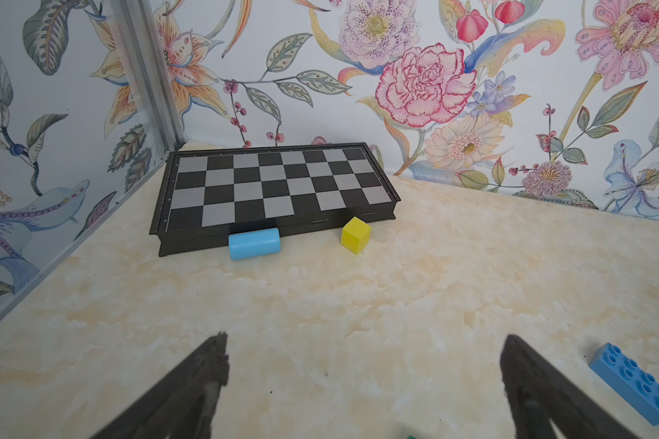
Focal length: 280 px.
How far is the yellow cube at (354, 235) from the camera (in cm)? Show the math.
True size ≈ 3.9 cm
Opposite edges: (347, 247), (364, 222)
Apparent size = √((364 - 347)² + (247 - 222)²) = 30 px
Distance from the camera = focal length × true size / apparent size = 280 × 3.9 / 30 = 36.4 cm
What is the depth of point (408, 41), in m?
0.42
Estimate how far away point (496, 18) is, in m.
0.40
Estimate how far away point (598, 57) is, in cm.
42.6
